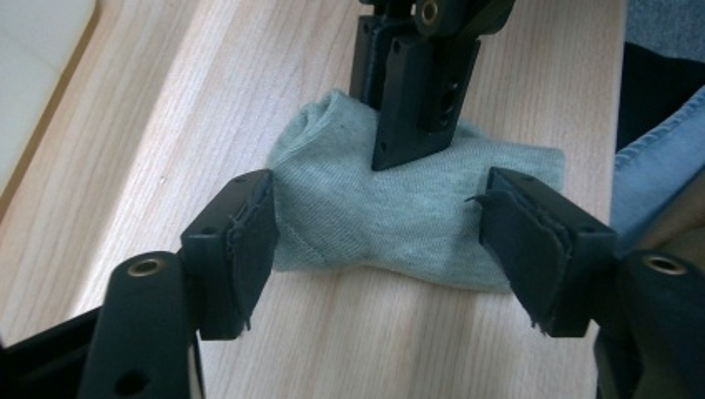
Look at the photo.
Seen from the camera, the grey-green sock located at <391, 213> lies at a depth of 0.103 m.
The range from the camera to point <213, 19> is 0.157 m.
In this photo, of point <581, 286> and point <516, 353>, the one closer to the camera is point <581, 286>.
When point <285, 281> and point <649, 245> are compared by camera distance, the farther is point <649, 245>.
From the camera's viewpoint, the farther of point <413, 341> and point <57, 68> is point <57, 68>.
